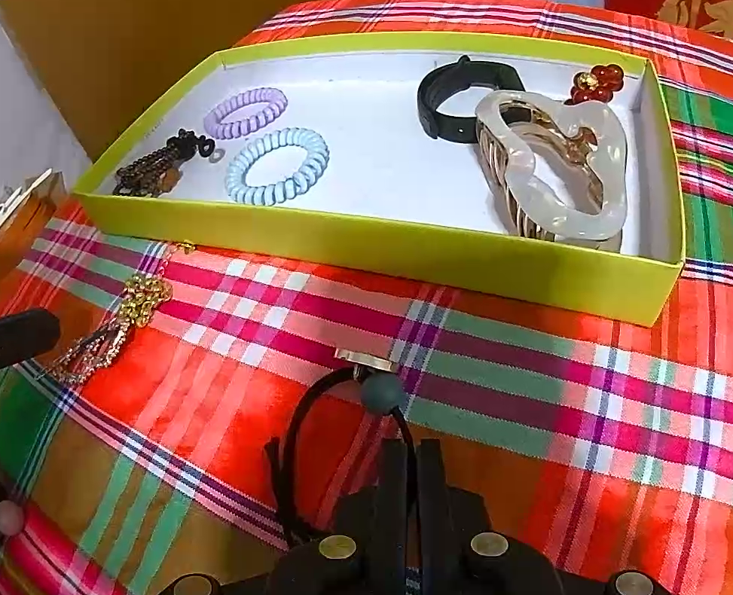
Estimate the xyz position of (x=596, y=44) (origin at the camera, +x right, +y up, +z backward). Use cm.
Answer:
(15.5, 18.3, -26.2)

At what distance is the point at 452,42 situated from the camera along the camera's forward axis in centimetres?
23.0

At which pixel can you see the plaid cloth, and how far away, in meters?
(710, 434), 0.110 meters

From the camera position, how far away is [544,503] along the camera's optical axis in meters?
0.114

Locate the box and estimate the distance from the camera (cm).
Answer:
(378, 242), 15.7 cm

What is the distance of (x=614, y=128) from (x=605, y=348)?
76 millimetres

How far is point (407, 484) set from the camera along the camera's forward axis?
9.9cm

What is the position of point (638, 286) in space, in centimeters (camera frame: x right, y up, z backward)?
(8.3, 0.5, -12.5)

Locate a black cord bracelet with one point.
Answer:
(297,434)

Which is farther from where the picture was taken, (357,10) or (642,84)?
(357,10)

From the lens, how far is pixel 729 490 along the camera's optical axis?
9.9cm

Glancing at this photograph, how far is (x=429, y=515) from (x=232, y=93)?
0.304m

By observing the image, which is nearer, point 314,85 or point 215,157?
point 215,157

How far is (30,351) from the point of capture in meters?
0.157

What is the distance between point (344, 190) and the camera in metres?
0.205

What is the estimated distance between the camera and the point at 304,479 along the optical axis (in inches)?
5.28

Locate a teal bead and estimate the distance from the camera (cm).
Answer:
(382, 392), 13.5 cm

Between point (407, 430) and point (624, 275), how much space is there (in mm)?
81

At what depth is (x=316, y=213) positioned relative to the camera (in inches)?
6.13

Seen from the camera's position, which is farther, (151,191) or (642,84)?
(151,191)

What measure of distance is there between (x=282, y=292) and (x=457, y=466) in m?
0.094
